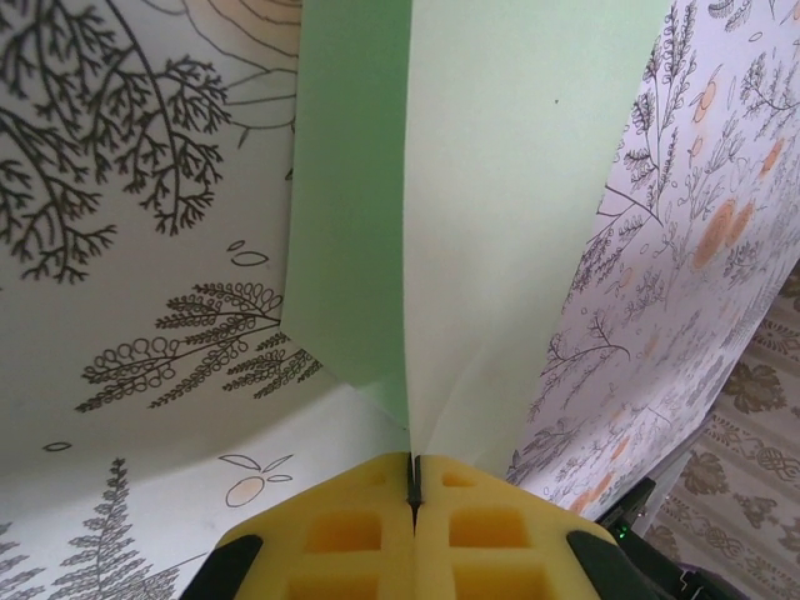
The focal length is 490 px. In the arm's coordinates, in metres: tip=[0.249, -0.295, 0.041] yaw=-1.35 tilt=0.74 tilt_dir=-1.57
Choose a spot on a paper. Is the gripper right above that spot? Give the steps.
Paper: at (499, 188)
Spot straight below the gripper: (334, 405)
Offset right in the image: about 0.039 m
Offset up in the image: about 0.043 m
Image right, in the arm's axes = (cos(yaw), sin(yaw)) = (cos(-1.35), sin(-1.35)) = (0.219, -0.976)
Image up, in the arm's axes = (-sin(yaw), cos(yaw)) = (0.976, 0.219)
Move = offset right * image right + offset up * image up = 0.039 * (0.219, -0.976) + 0.043 * (0.976, 0.219) = (0.051, -0.029) m
Goal = tip + move = (0.249, -0.295) + (0.051, -0.029) = (0.300, -0.324) m
Distance to move = sqrt(0.051^2 + (-0.029)^2) = 0.059 m
Lined up (within 0.02 m)? 0.059 >= 0.02, so no
